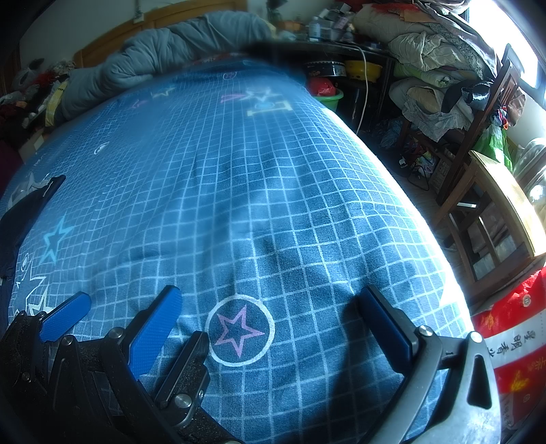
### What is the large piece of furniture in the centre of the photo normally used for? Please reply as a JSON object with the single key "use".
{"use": "sleeping or resting"}

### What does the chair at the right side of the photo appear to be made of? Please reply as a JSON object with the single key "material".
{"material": "wood"}

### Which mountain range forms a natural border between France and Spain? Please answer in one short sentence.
The Pyrenees form a natural border between France and Spain.

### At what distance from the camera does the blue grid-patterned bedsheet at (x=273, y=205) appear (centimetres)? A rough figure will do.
Around 18 cm.

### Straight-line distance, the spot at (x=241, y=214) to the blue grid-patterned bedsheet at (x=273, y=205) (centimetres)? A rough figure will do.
Around 3 cm.

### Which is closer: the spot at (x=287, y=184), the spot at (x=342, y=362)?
The spot at (x=342, y=362).

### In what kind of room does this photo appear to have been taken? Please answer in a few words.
A cluttered bedroom

